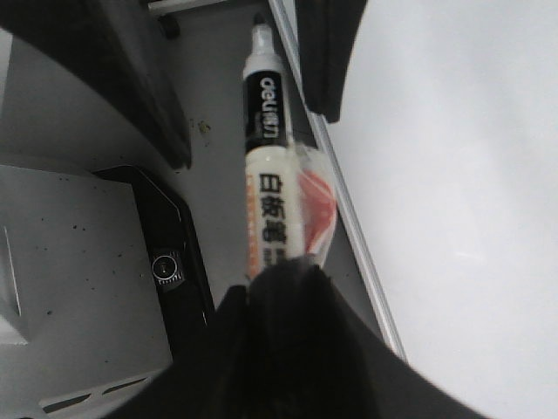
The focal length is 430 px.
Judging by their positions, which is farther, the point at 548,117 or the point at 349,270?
the point at 349,270

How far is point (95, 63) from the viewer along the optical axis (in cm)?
11.3

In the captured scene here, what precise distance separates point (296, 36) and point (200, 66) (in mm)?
813

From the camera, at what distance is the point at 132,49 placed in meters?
0.115

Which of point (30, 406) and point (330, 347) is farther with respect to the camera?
point (30, 406)

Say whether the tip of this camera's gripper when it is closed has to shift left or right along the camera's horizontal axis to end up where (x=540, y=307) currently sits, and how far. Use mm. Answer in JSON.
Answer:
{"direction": "right", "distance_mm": 182}

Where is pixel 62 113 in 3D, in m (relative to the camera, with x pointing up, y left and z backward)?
(0.227, 0.563, -1.139)

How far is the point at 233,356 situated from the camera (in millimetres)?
78

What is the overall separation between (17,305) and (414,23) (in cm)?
50.7

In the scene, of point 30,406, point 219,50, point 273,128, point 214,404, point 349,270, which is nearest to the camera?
point 214,404

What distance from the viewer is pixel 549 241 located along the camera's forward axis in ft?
0.965

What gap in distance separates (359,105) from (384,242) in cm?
13.1

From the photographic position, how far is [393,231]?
0.394 meters

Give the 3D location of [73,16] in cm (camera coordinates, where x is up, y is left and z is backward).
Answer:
(4.3, 4.8, -10.2)

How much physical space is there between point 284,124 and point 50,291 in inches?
21.42

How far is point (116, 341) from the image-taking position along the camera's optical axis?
67.6cm

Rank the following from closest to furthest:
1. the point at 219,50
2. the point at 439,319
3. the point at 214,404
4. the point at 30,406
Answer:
the point at 214,404 → the point at 439,319 → the point at 30,406 → the point at 219,50

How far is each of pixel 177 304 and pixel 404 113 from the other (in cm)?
71.4

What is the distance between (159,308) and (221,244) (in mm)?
281

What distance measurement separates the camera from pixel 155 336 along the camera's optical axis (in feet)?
2.644

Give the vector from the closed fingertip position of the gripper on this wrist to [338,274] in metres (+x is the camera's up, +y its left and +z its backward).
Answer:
(-0.160, -0.157, -0.986)

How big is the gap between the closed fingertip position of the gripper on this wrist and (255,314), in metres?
0.023

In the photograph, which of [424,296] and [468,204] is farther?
[424,296]

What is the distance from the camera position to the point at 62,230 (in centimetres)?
63.2

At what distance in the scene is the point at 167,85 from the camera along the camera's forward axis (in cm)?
13.6

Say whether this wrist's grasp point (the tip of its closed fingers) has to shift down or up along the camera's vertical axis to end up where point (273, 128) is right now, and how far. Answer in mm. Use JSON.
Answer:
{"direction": "up", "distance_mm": 54}

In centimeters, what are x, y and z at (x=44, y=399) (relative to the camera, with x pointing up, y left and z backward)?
(-23.4, 27.1, -50.7)
